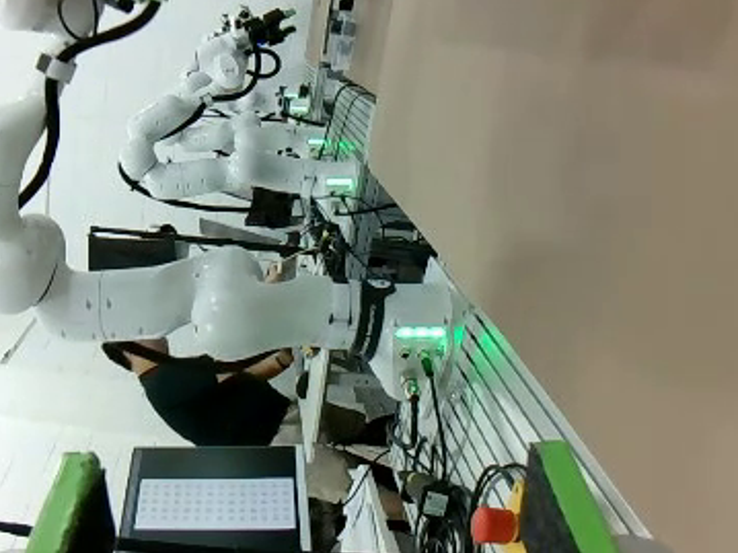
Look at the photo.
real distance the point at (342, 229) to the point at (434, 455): 121.8 cm
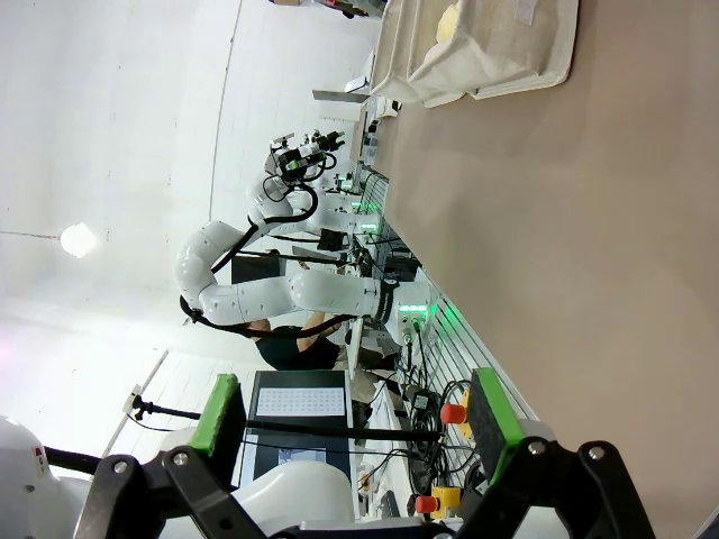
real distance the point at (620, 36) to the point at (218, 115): 454.9 cm
